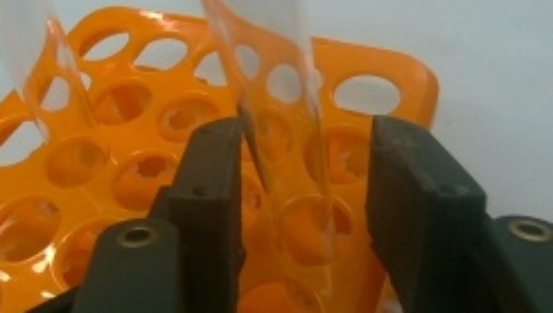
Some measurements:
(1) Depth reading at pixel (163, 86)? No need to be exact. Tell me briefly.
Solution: I'd say 15 cm.
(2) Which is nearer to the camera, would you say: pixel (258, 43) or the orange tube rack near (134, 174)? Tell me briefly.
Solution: Pixel (258, 43) is nearer the lens.
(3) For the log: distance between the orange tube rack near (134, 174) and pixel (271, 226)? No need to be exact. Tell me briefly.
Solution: Around 4 cm.
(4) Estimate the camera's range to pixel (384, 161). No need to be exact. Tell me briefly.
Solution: 9 cm from the camera.
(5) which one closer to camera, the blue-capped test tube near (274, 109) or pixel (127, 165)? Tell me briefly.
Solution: The blue-capped test tube near (274, 109), it seems.
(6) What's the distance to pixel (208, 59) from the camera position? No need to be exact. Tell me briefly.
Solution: 16 cm, roughly.
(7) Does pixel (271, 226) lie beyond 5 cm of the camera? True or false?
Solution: True.
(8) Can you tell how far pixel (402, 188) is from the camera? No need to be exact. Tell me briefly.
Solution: Approximately 8 cm.
